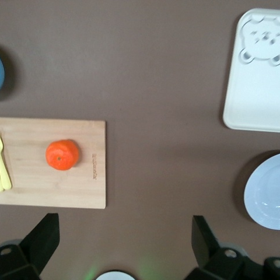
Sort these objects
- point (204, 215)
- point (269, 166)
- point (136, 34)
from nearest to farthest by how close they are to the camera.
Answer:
point (136, 34) < point (269, 166) < point (204, 215)

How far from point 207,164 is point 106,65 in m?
0.352

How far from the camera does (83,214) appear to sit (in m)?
0.626

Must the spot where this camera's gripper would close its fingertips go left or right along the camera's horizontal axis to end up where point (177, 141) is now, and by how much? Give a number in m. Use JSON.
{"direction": "right", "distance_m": 0.106}

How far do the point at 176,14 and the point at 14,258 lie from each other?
540 millimetres

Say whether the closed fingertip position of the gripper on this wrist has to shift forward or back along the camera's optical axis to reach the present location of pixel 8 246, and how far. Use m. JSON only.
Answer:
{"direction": "back", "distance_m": 0.057}

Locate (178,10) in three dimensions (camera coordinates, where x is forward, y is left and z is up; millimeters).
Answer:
(500, -86, 287)

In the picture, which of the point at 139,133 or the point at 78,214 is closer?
the point at 139,133

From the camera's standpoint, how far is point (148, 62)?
52.7cm

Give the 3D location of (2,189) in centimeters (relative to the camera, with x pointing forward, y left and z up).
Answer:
(58.8, 36.3, -13.1)

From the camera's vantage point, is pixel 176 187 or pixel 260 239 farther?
pixel 260 239

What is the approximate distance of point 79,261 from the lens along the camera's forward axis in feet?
2.185

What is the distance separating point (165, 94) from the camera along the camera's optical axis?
54.5 centimetres

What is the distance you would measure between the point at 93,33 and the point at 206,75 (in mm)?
278

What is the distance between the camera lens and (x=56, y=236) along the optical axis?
0.479ft

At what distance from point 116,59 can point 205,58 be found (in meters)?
0.206

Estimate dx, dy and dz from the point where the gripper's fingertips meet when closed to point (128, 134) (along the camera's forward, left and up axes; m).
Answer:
(0.406, 0.018, 0.078)

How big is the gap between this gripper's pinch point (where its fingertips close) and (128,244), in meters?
0.541

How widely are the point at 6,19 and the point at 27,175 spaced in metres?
0.372

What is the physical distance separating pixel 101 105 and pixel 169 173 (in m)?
0.245

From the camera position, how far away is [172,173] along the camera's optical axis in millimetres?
594

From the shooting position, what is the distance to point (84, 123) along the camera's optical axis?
0.552 metres

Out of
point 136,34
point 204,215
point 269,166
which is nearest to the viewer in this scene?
point 136,34

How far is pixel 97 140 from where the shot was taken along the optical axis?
0.561m

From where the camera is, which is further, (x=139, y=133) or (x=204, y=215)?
(x=204, y=215)

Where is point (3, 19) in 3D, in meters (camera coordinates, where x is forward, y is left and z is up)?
(0.507, 0.308, 0.271)

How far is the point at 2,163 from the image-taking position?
573 mm
